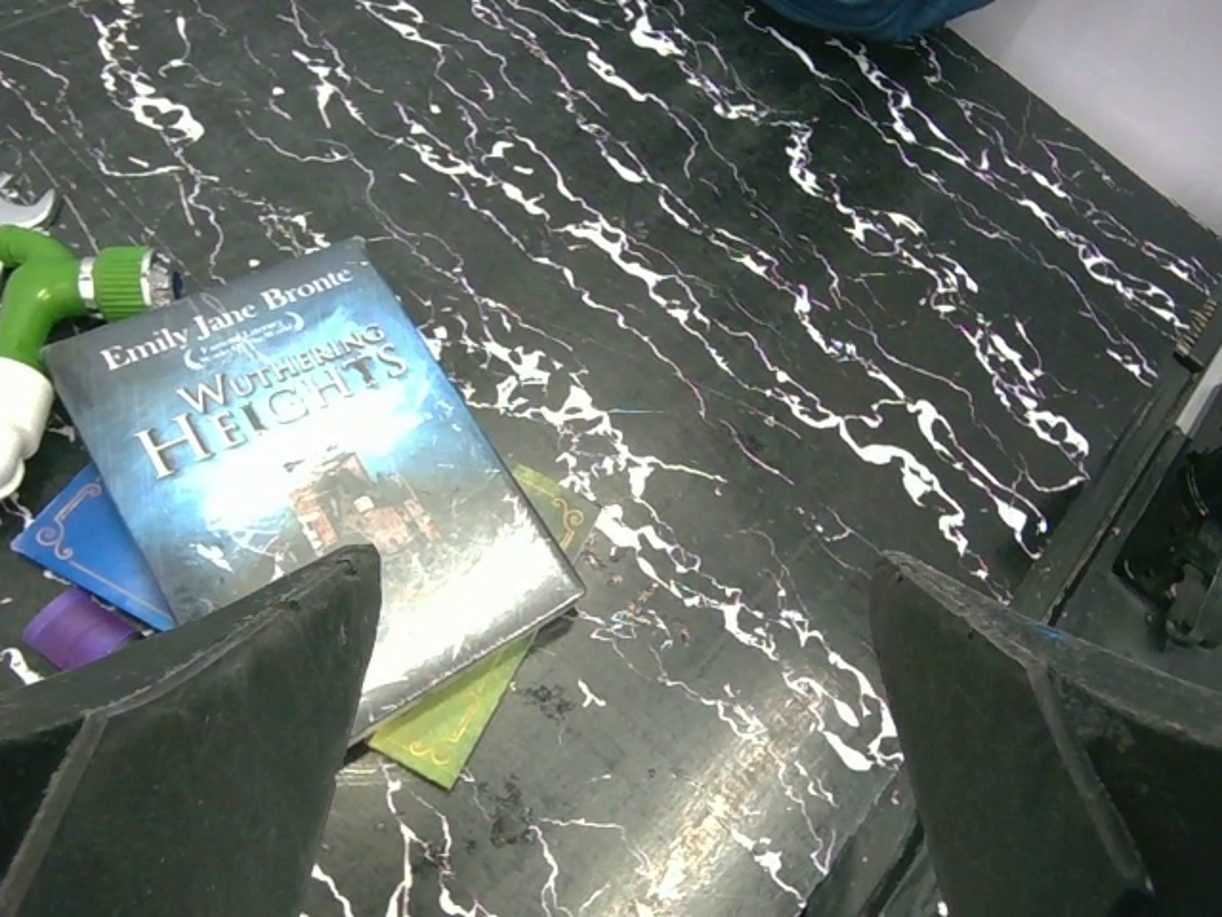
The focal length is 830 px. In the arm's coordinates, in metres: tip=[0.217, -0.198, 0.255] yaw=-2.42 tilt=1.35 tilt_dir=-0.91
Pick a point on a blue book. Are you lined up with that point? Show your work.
Blue book: pixel (73, 539)
Spot straight below the gripper: (496, 749)
Offset right in the image ≈ -0.184 m
Offset up in the image ≈ 0.075 m
Image right, in the arm's axes = (cos(yaw), sin(yaw)) = (cos(-2.42), sin(-2.42)) = (-0.751, -0.661)
Image up, in the arm's axes = (-sin(yaw), cos(yaw)) = (0.661, -0.751)
Move = offset right × image right + offset up × image up = -0.184 × (-0.751, -0.661) + 0.075 × (0.661, -0.751) = (0.188, 0.065) m
Goal = tip + move = (0.217, -0.198) + (0.188, 0.065) = (0.405, -0.133) m
Distance to move = √(0.188² + 0.065²) = 0.199 m
Lined up (within 0.02 m)? 0.199 ≥ 0.02, so no
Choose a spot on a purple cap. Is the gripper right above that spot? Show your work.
Purple cap: pixel (79, 631)
Spot straight below the gripper: (496, 749)
Offset right in the image ≈ -0.171 m
Offset up in the image ≈ 0.037 m
Image right, in the arm's axes = (cos(yaw), sin(yaw)) = (cos(-2.42), sin(-2.42)) = (-0.751, -0.661)
Image up, in the arm's axes = (-sin(yaw), cos(yaw)) = (0.661, -0.751)
Move = offset right × image right + offset up × image up = -0.171 × (-0.751, -0.661) + 0.037 × (0.661, -0.751) = (0.153, 0.085) m
Goal = tip + move = (0.217, -0.198) + (0.153, 0.085) = (0.370, -0.113) m
Distance to move = √(0.153² + 0.085²) = 0.175 m
Lined up (within 0.02 m)? 0.175 ≥ 0.02, so no
